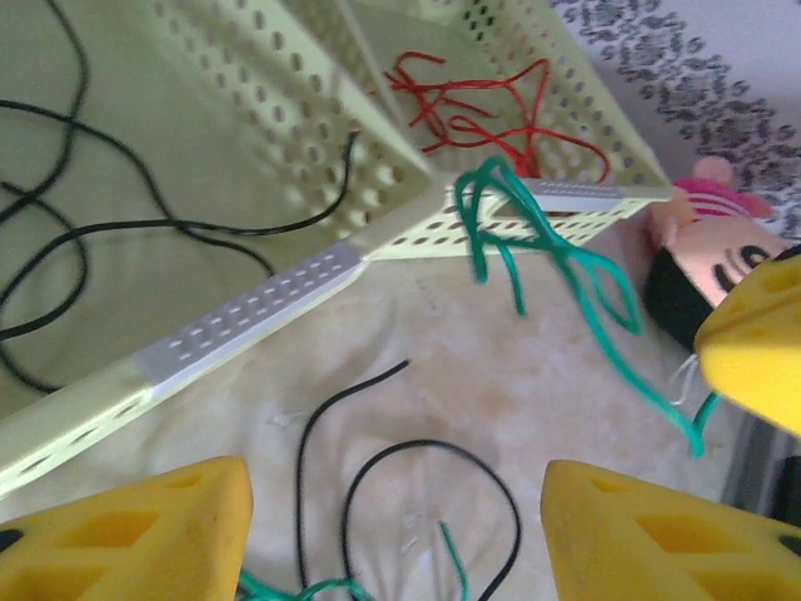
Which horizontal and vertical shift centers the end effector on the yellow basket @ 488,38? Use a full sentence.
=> Aligning the claw with the yellow basket @ 488,38 in the gripper's own frame takes 0.083m to the right and 0.094m up.
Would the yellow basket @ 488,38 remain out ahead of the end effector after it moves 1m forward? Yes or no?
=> no
